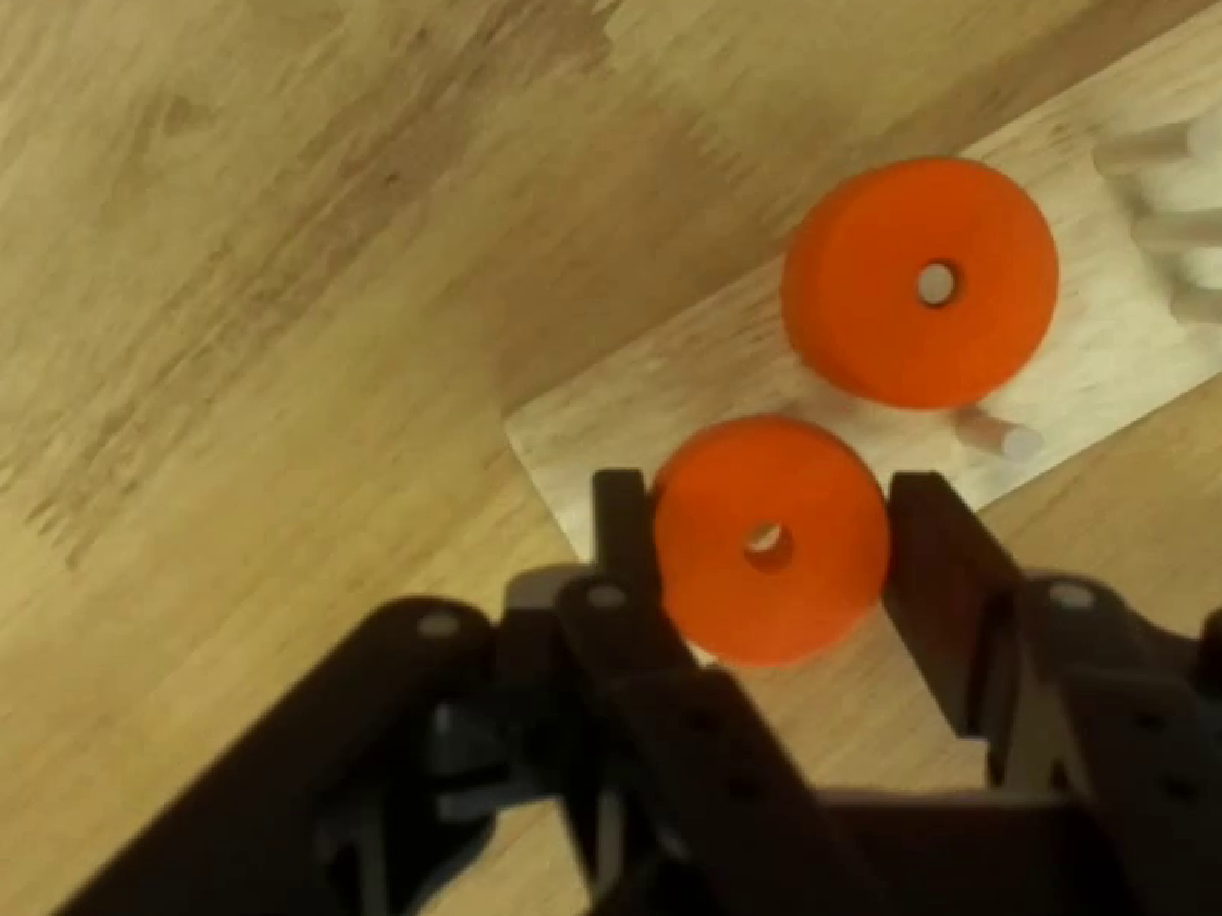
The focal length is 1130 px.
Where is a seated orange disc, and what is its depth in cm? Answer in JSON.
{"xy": [879, 288], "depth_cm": 16.0}
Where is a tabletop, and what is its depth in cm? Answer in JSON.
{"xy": [159, 288], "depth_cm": 19.3}
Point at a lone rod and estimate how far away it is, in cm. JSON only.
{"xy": [998, 435], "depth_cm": 18.0}
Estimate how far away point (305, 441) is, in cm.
19.7
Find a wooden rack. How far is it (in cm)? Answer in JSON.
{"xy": [1096, 357], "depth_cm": 19.3}
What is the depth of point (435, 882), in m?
0.114
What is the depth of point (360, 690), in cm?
10.7
